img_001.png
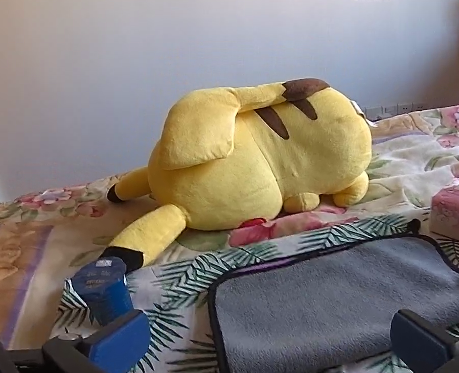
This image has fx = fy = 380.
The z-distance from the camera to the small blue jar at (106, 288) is 383 millimetres.
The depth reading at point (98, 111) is 1524 millimetres.
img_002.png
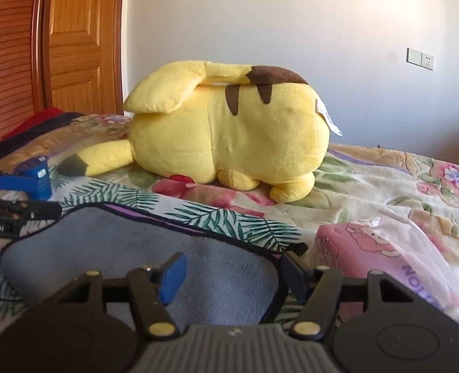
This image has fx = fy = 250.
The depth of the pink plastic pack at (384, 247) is 172 millimetres.
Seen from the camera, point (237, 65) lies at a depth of 392 millimetres.
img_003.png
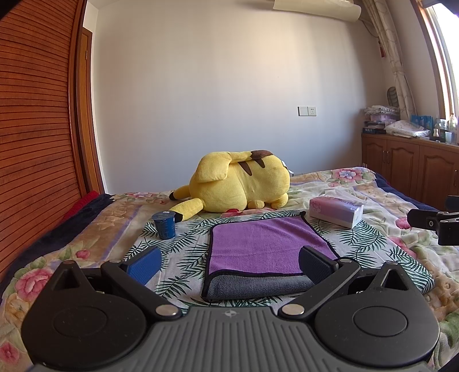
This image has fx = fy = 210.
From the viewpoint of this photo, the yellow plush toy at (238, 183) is 758 millimetres away.
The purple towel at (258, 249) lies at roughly 476 millimetres from the camera.
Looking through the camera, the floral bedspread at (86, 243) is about 517 millimetres away.
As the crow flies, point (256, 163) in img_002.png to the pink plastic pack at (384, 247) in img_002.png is 247 millimetres.
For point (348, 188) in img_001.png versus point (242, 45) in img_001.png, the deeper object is point (242, 45) in img_001.png.
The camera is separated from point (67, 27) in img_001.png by 1367 millimetres.
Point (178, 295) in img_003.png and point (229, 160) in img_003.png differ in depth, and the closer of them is point (178, 295) in img_003.png.
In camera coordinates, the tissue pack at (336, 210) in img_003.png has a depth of 546 millimetres.
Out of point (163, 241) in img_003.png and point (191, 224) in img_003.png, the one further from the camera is point (191, 224) in img_003.png.
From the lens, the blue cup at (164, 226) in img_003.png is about 547 millimetres away.
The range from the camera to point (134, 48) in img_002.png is 1459 millimetres.
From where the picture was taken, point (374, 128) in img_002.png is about 1151 millimetres away.
